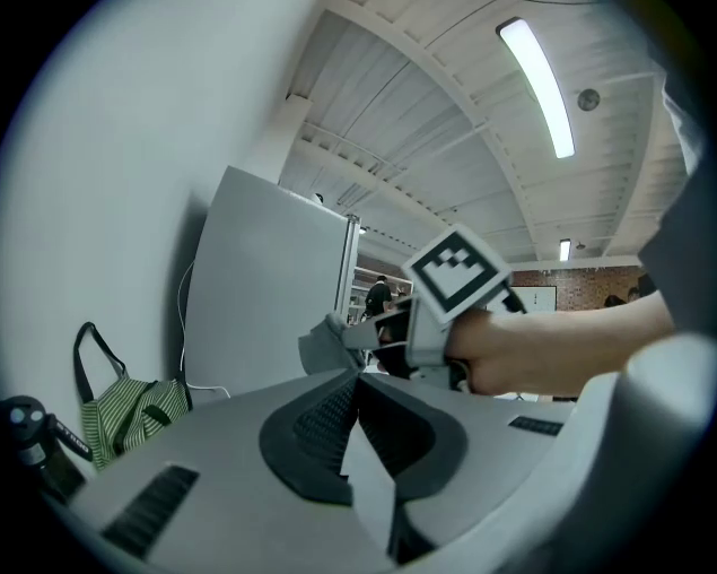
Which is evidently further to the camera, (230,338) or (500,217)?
(500,217)

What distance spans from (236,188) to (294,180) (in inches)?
140.31

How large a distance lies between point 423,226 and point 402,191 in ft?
5.221

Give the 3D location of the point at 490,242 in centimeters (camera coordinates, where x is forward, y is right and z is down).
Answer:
(433.2, 403.3, -135.1)

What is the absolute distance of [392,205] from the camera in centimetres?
375.9

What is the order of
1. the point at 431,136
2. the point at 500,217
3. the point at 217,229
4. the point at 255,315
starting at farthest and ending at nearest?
the point at 500,217, the point at 431,136, the point at 255,315, the point at 217,229

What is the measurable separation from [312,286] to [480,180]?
3334 millimetres

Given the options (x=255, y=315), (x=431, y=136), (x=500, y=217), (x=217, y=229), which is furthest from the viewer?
(x=500, y=217)

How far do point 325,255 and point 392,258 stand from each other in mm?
5961

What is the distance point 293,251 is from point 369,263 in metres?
5.782

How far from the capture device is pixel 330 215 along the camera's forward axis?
840mm

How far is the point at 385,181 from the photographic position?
299.6cm

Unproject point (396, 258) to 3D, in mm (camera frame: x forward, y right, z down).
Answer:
(6634, 1532, -1152)

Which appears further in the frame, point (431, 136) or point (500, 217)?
point (500, 217)

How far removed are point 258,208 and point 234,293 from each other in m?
0.357

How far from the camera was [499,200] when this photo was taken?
2.565 metres

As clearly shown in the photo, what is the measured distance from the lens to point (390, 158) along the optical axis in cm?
239.2

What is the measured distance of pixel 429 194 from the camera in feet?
10.214

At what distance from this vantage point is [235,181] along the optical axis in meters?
0.530

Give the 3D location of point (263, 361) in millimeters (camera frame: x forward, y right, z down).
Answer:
(651, -410, 322)

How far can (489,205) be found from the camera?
281.4 centimetres

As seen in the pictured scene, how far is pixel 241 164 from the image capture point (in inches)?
39.06

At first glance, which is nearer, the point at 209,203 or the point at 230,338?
the point at 230,338
